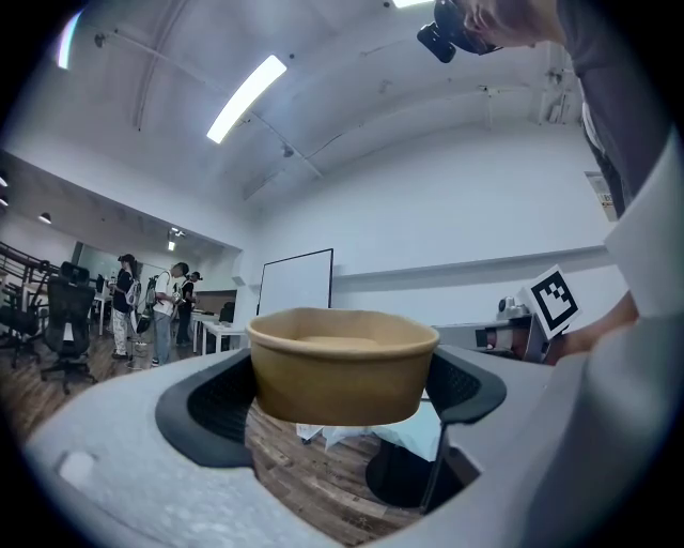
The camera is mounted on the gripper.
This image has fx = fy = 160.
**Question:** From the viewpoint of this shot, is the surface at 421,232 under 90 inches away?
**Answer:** Yes.

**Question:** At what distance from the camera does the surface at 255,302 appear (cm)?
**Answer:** 255.3 centimeters.

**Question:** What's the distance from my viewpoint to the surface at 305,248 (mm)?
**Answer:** 2080 millimeters.

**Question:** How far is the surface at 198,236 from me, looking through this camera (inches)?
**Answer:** 85.3 inches.

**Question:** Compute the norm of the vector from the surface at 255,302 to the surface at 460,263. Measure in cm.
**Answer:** 287.7 centimeters.

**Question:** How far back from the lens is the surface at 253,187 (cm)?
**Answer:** 264.3 centimeters.

